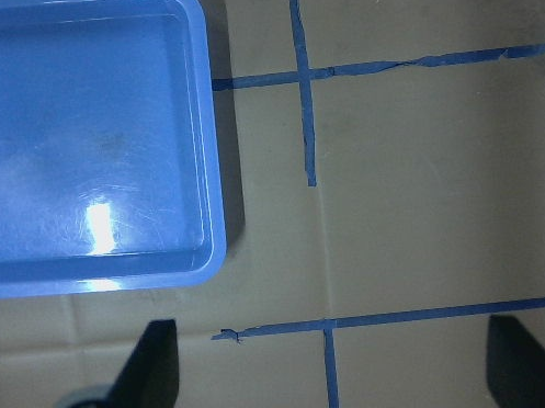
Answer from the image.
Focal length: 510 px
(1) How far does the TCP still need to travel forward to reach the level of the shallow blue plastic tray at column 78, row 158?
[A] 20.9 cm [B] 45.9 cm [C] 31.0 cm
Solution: C
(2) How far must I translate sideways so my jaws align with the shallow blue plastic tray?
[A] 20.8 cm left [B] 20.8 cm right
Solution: A
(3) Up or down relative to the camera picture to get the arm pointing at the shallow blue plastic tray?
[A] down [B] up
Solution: B
